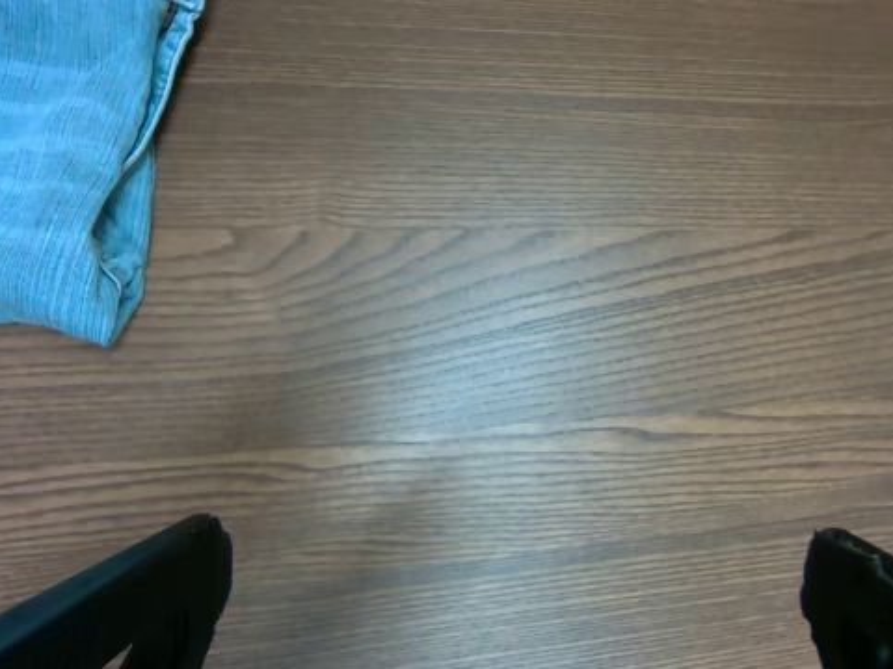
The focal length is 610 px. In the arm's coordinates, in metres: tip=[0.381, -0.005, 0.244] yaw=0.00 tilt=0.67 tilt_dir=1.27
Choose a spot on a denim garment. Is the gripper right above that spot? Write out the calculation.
Denim garment: at (49, 71)
Where the gripper would land: (413, 471)
Error right in the picture ~ -0.188 m
Error up in the picture ~ 0.193 m
Picture right, in the arm's axes = (cos(yaw), sin(yaw)) = (cos(0.00), sin(0.00)) = (1.000, 0.000)
Picture up, in the arm's axes = (-sin(yaw), cos(yaw)) = (0.000, 1.000)
Move = error right * picture right + error up * picture up = -0.188 * (1.000, 0.000) + 0.193 * (0.000, 1.000) = (-0.188, 0.193) m
Goal = tip + move = (0.381, -0.005) + (-0.188, 0.193) = (0.193, 0.188) m
Distance to move = sqrt((-0.188)**2 + 0.193**2) = 0.269 m
Lined up (within 0.02 m)? 0.269 >= 0.02, so no
